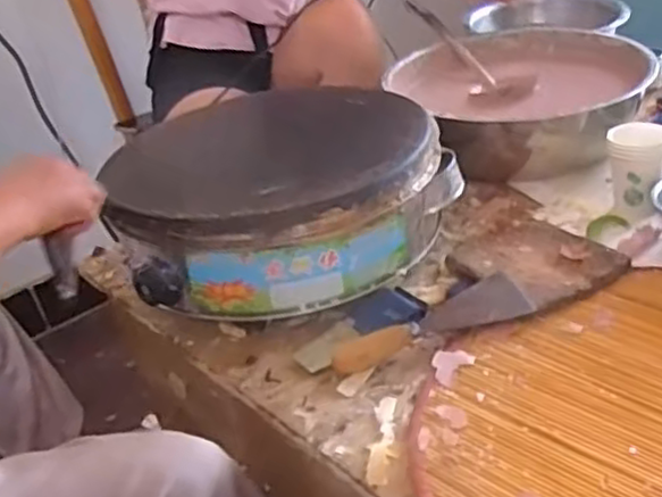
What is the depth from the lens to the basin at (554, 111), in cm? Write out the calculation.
Edges: (385, 89), (651, 51)
Actual size across the line of sight ≈ 39.0 cm
Size in pixels = √((651 − 385)² + (89 − 51)²) = 269 px
Focal length ≈ 760 px
Distance from the camera = focal length × actual size / size in pixels = 760 × 39.0 / 269 = 110.2 cm
